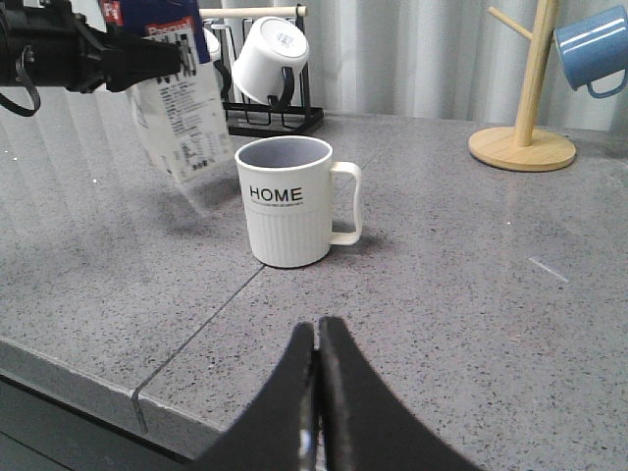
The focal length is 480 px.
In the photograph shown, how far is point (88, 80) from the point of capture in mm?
406

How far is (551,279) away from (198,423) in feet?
0.955

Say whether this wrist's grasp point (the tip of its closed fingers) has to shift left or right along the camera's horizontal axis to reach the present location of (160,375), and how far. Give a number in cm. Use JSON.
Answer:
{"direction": "left", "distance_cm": 10.4}

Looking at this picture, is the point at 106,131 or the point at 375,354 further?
the point at 106,131

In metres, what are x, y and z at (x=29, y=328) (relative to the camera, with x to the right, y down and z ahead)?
(-0.218, 0.081, 0.377)

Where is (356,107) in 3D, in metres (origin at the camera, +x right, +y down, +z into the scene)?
(0.081, -0.208, 0.864)

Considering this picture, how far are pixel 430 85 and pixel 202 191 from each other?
42.8cm

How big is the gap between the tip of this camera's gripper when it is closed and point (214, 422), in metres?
0.203

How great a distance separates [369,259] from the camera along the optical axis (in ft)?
1.422

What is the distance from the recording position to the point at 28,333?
371 mm

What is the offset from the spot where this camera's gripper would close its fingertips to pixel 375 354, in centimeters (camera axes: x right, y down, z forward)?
(4.1, 5.7, 21.4)

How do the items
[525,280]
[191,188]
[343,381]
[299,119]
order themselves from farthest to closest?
[299,119], [191,188], [525,280], [343,381]

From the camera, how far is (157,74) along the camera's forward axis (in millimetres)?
430

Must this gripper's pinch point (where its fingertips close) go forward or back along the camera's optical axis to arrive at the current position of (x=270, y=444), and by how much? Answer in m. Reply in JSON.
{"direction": "back", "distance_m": 0.050}

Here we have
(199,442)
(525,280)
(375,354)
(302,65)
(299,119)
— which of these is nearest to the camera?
(199,442)

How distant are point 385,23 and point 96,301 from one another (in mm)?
628

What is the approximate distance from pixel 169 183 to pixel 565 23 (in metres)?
0.579

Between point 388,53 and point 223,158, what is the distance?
423 mm

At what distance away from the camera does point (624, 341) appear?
12.93 inches

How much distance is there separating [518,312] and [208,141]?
333 millimetres

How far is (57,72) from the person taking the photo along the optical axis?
1.298 feet

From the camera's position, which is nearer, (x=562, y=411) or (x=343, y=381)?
(x=343, y=381)

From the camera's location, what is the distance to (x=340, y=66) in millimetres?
847

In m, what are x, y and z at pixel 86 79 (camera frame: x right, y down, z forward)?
(-0.187, -0.120, 0.406)

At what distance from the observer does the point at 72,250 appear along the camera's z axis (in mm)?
477

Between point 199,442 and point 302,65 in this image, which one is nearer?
point 199,442

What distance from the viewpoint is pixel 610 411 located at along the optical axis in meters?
0.281
